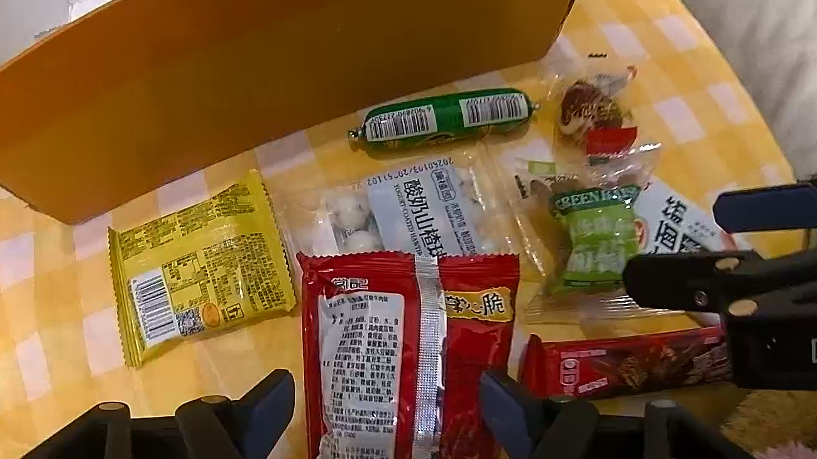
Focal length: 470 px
Prompt: 1 cm wide hole, the green sausage pass or not
(Y/N)
Response: N

Prompt: I'd like the distance from the camera to the yellow pack. Answer in centimetres. Use a full sentence.
Response: From the look of it, the yellow pack is 19.6 cm from the camera.

